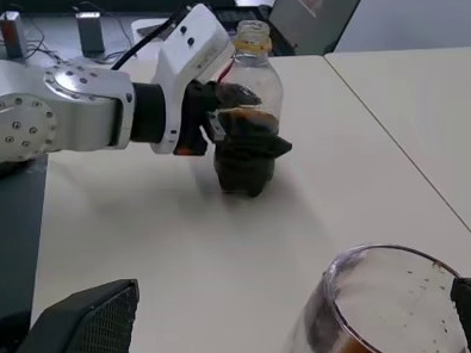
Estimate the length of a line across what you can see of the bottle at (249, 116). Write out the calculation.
Real size ≈ 14.5 cm
Endpoints: (245, 193), (255, 20)
Size in pixels = √((255 − 245)² + (193 − 20)²) = 173 px
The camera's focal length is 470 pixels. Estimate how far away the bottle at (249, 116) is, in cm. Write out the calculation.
Depth = focal length × real size ÷ size in pixels = 470 × 14.5 ÷ 173 = 39.4 cm
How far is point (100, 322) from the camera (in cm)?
8.0
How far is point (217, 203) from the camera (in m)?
0.436
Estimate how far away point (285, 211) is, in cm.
43.4
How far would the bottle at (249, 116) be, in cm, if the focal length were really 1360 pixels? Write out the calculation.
Depth = focal length × real size ÷ size in pixels = 1360 × 14.5 ÷ 173 = 114.0 cm
